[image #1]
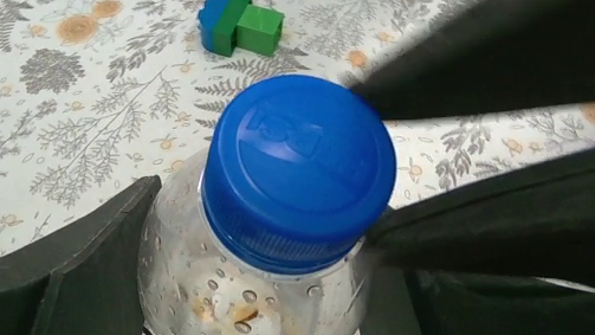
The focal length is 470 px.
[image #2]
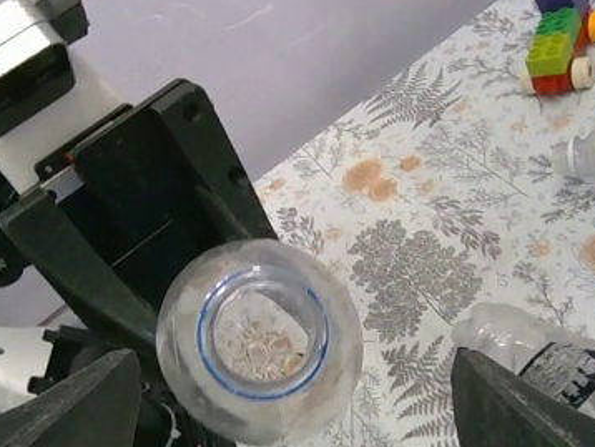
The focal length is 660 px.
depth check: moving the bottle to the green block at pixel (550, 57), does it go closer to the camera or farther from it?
Farther.

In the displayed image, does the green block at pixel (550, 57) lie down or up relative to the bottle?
Up.

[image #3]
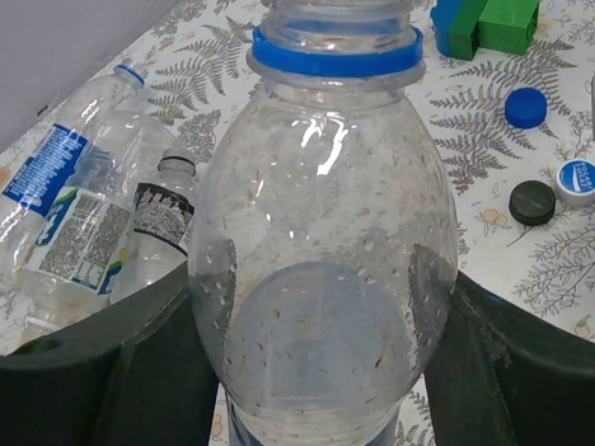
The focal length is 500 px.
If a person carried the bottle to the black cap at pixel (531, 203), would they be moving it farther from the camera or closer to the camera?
Farther.

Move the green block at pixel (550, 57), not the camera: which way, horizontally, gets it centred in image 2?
Left.

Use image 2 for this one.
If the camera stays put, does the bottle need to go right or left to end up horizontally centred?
Left.

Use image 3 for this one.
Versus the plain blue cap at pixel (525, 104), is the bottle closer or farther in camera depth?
Closer.

